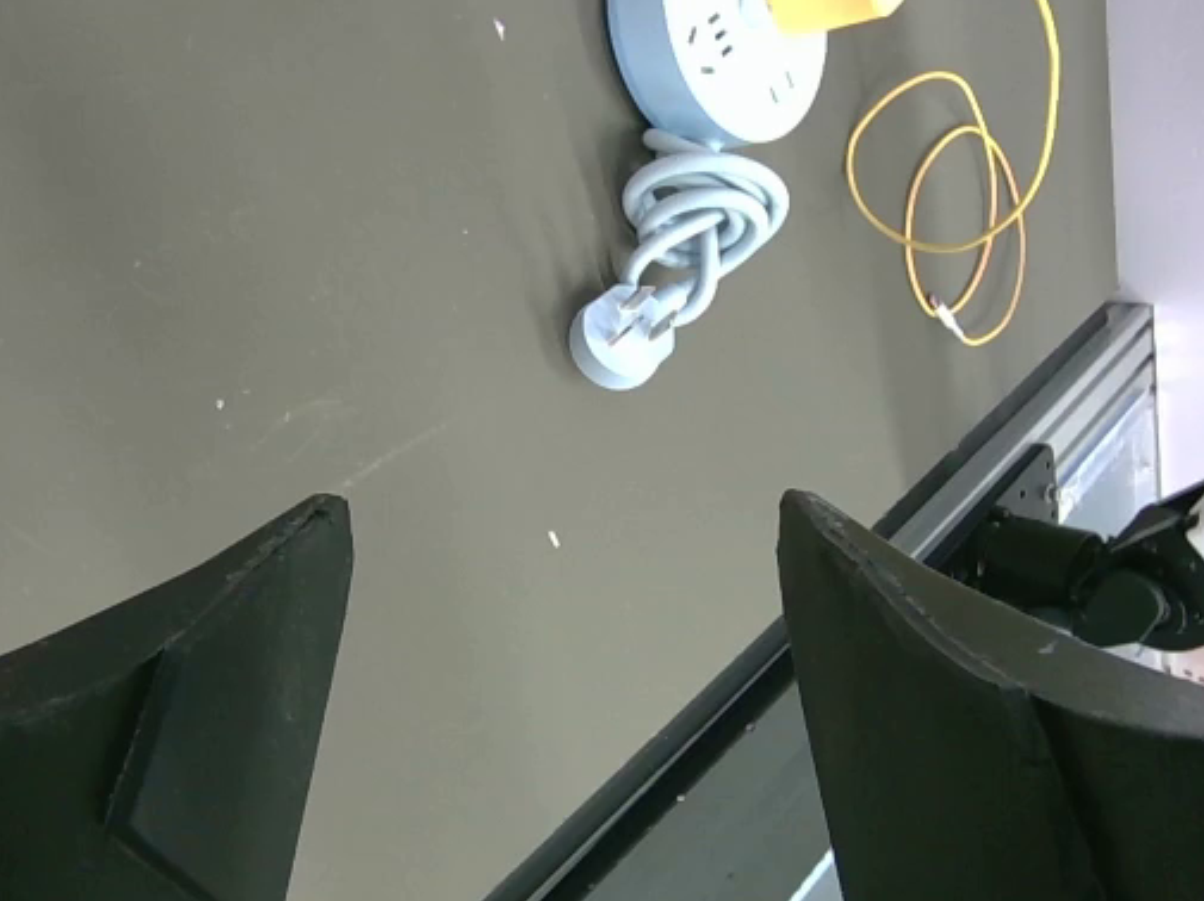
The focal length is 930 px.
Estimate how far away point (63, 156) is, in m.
0.235
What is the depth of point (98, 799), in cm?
7.1
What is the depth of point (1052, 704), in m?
0.069
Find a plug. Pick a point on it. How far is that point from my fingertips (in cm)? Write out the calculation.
Where the fingertips would meet: at (561, 517), depth ≈ 14.9 cm
Plug: at (621, 334), depth ≈ 34.3 cm
Ahead = object depth - fingertip depth = 34.3 - 14.9 = 19.4 cm
Right of the fingertips ≈ 2.3 cm
Down from the fingertips ≈ -4.2 cm
Straight-line distance = sqrt(ahead^2 + right^2 + down^2) = sqrt(19.4^2 + 2.3^2 + (-4.2)^2) = 20.0 cm
